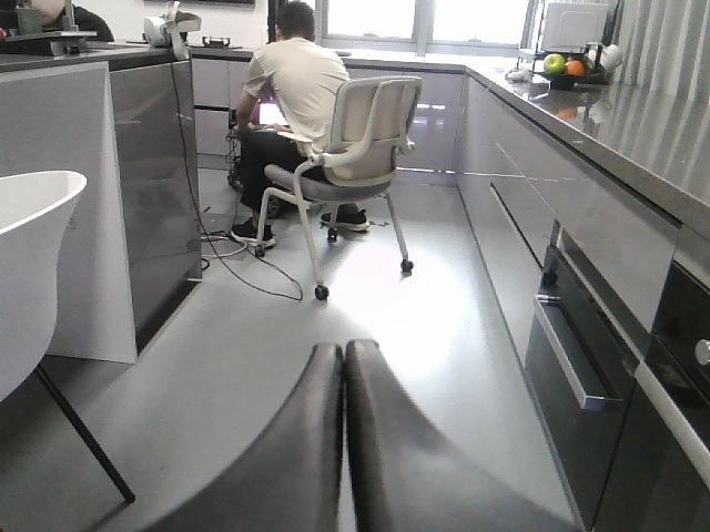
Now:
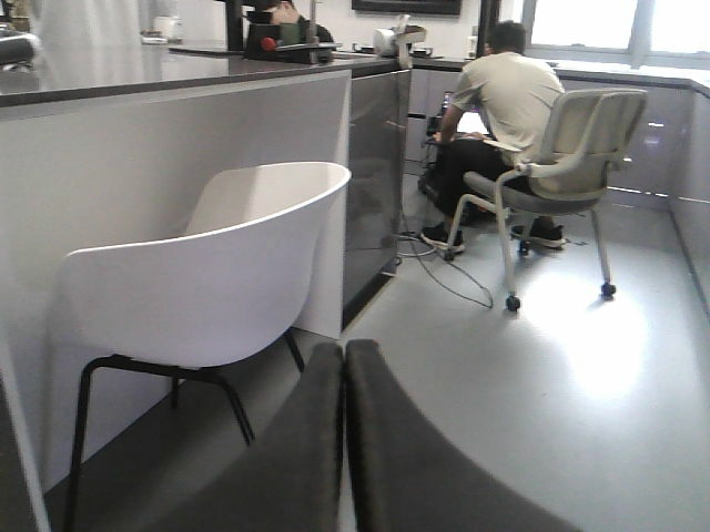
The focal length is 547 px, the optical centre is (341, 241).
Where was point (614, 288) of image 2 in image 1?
[411, 264]
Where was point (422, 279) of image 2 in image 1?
[230, 281]
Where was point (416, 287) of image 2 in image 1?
[224, 290]
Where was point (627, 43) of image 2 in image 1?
[411, 33]
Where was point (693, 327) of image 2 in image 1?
[480, 291]
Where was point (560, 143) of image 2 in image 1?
[348, 131]
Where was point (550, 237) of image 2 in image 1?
[356, 221]
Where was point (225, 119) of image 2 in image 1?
out of view
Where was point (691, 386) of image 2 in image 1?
[479, 347]
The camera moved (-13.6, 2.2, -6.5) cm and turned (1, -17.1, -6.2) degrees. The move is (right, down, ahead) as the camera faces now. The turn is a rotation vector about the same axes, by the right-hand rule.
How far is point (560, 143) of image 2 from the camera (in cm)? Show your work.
In image 1: (348, 131)
Lens distortion: small
With the camera's turn undone = (348, 131) rotated by (-1, 17.1, 6.2) degrees = (529, 146)
Parallax in x = 529 − 560 = -31 px
Pixels from centre = 529 − 341 = 188 px
Depth = (focal length × move right − pixels from centre × move ahead) ÷ parallax = (547 × (-13.6) − 188 × (-6.5)) ÷ (-31) = (-7439.2 − (-1222)) ÷ (-31) = -6217.2 ÷ (-31) = 200.6 cm
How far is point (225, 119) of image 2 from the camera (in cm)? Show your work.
In image 1: out of view, so can't triangulate
Depth by eye ≈ 134.4 cm
